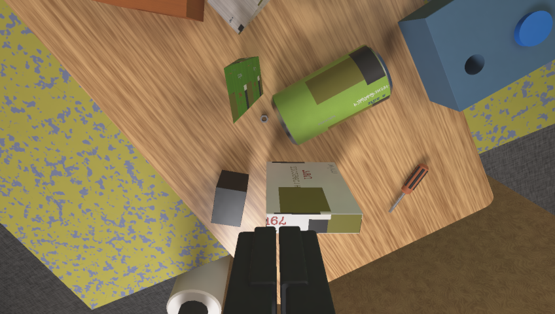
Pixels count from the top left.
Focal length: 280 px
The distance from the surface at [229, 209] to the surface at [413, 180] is 25.5 cm.
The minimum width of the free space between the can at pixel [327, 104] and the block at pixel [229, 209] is 8.2 cm.
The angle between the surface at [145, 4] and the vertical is 89°.
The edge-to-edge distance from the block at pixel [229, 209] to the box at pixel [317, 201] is 2.4 cm.
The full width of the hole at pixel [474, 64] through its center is 2.0 cm.
